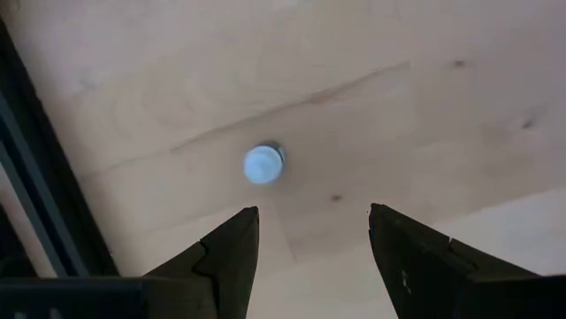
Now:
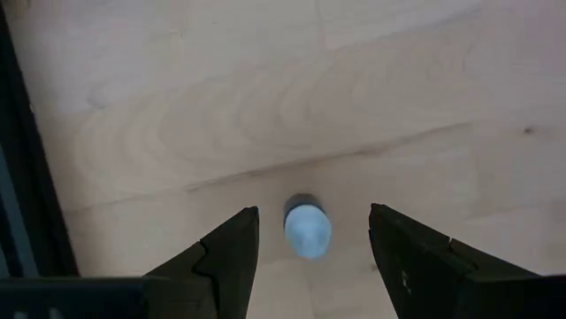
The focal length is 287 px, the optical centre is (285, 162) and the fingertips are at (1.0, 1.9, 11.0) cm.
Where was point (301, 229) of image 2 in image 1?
[253, 162]
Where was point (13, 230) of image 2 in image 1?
[45, 203]
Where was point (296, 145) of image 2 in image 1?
[256, 100]
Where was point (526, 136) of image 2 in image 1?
[456, 69]
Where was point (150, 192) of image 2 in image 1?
[143, 154]
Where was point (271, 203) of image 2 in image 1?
[240, 152]
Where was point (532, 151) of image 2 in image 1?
[463, 83]
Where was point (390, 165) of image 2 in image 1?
[339, 108]
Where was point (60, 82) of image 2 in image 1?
[56, 70]
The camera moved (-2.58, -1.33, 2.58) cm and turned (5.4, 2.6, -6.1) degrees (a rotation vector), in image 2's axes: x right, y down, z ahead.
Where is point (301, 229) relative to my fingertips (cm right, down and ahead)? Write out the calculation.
Same point in image 1: (253, 162)
Lens distortion: small
Corrected for the turn = (253, 162) rotated by (-5.4, -2.6, 6.1) degrees = (238, 185)
Shift in x = 238 - 301 = -63 px
Pixels from centre = 238 - 285 = -47 px
Depth = (focal length * move right - pixels from centre * move ahead) / shift = (287 * (-2.58) - (-47) * 2.58) / (-63) = (-740.46 - (-121.26)) / (-63) = -619.2 / (-63) = 9.8 cm
Right of the camera = (x - centre x) * depth / focal length = (301 - 285) * 9.8 / 287 = 0.5 cm
Down from the camera = (y - centre y) * depth / focal length = (229 - 162) * 9.8 / 287 = 2.3 cm
From the fingertips = (right, down, depth) - fingertips = (0.5, 2.3, 9.8) - (1.0, 1.9, 11.0) = (-0.5, 0.4, -1.2) cm
Is that point where the fingertips would close? yes
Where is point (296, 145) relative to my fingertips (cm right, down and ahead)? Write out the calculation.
Same point in image 1: (256, 100)
Lens distortion: small
Corrected for the turn = (256, 100) rotated by (-5.4, -2.6, 6.1) degrees = (249, 124)
Shift in x = 249 - 296 = -47 px
Pixels from centre = 249 - 285 = -36 px
Depth = (focal length * move right - pixels from centre * move ahead) / shift = (287 * (-2.58) - (-36) * 2.58) / (-47) = (-740.46 - (-92.88)) / (-47) = -647.58 / (-47) = 13.8 cm
Right of the camera = (x - centre x) * depth / focal length = (296 - 285) * 13.8 / 287 = 0.5 cm
Down from the camera = (y - centre y) * depth / focal length = (145 - 162) * 13.8 / 287 = -0.8 cm
From the fingertips = (right, down, depth) - fingertips = (0.5, -0.8, 13.8) - (1.0, 1.9, 11.0) = (-0.5, -2.7, 2.8) cm
Is that point where the fingertips would close? no
